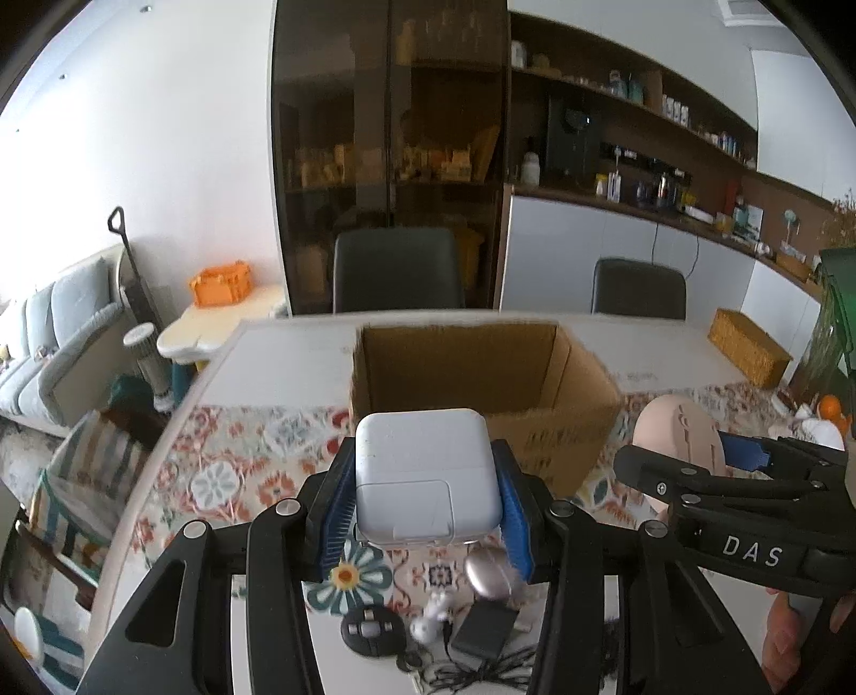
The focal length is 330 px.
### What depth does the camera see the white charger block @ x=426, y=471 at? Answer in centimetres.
9.2 centimetres

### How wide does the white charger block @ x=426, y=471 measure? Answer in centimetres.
4.2 centimetres

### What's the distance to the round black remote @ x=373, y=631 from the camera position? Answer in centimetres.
20.0 centimetres

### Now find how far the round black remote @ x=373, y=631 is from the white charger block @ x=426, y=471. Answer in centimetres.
22.0 centimetres

